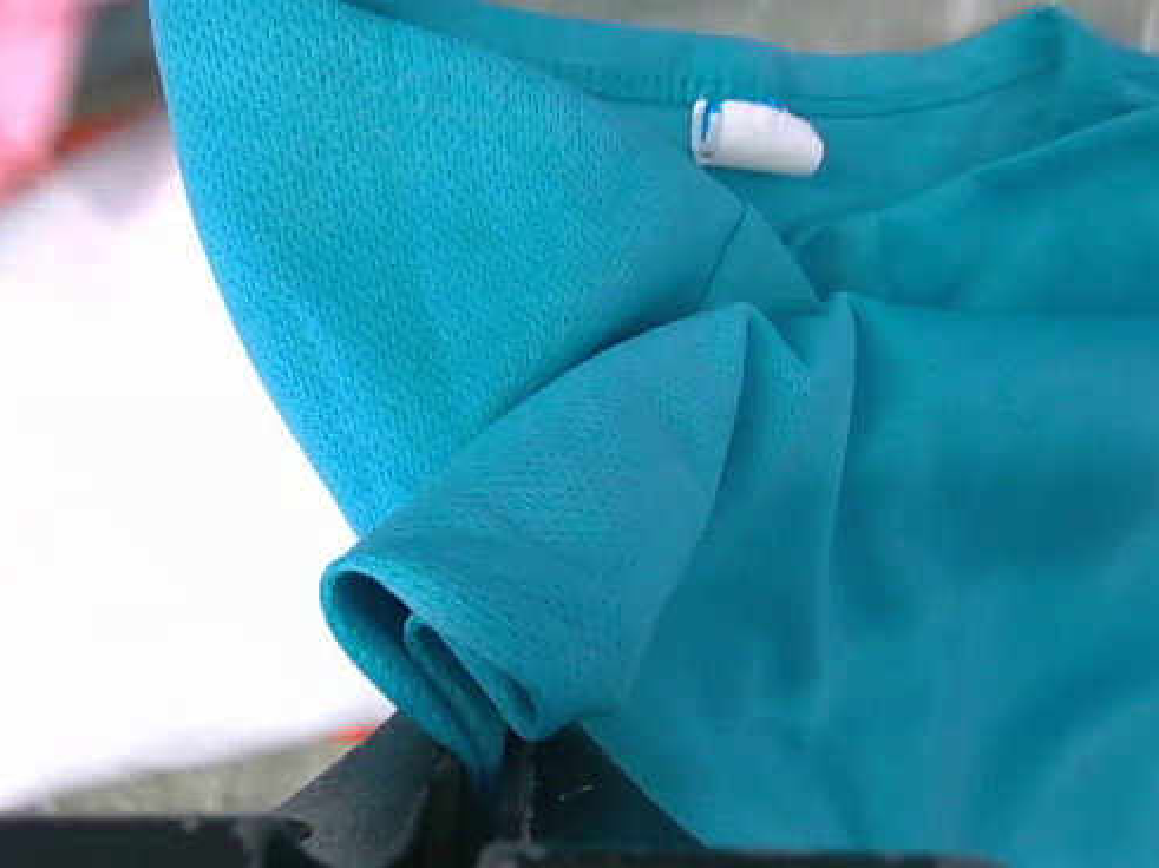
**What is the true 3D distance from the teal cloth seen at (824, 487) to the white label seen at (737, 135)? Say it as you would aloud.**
Four inches

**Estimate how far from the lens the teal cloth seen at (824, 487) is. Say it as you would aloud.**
Seven inches

